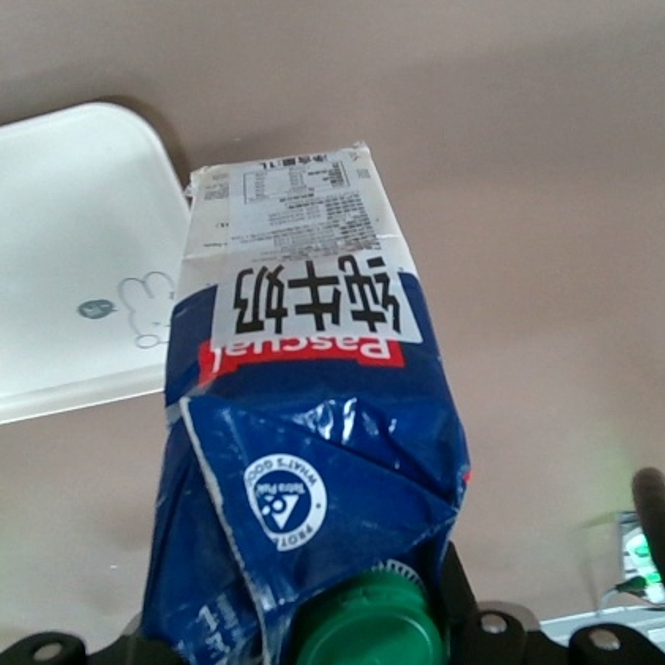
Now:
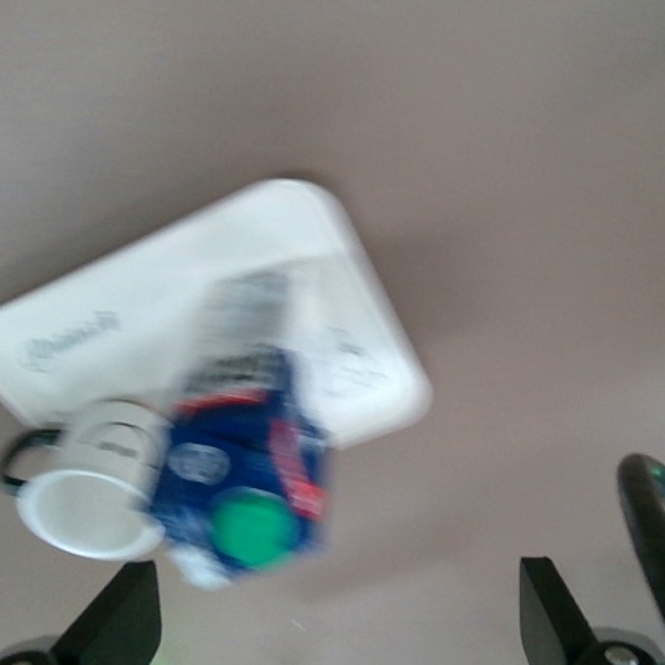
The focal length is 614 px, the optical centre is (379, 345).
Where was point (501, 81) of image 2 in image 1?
[349, 41]
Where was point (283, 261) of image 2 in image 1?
[105, 191]
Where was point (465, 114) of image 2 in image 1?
[309, 69]
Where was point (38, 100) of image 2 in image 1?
out of view
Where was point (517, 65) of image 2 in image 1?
[366, 28]
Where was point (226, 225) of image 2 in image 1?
[42, 141]
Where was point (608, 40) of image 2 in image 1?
[461, 20]
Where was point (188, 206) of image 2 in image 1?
[0, 112]
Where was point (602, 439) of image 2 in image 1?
hidden
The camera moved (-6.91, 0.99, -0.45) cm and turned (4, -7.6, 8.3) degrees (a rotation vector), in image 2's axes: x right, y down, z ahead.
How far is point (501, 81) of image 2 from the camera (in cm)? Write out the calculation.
In image 1: (349, 41)
Lens distortion: small
Without the rotation = (349, 41) rotated by (-4, 7.6, -8.3) degrees = (391, 95)
Parallax in x = 391 - 501 = -110 px
Pixels from centre = 391 - 379 = 12 px
Depth = (focal length × move right - pixels from centre × move ahead) / parallax = (614 × (-6.91) - 12 × (-0.45)) / (-110) = (-4242.74 - (-5.4)) / (-110) = -4237.34 / (-110) = 38.5 cm
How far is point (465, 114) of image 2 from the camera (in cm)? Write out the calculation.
In image 1: (309, 69)
Lens distortion: small
Without the rotation = (309, 69) rotated by (-4, 7.6, -8.3) degrees = (357, 128)
Parallax in x = 357 - 465 = -108 px
Pixels from centre = 357 - 379 = -22 px
Depth = (focal length × move right - pixels from centre × move ahead) / parallax = (614 × (-6.91) - (-22) × (-0.45)) / (-108) = (-4242.74 - 9.9) / (-108) = -4252.64 / (-108) = 39.4 cm
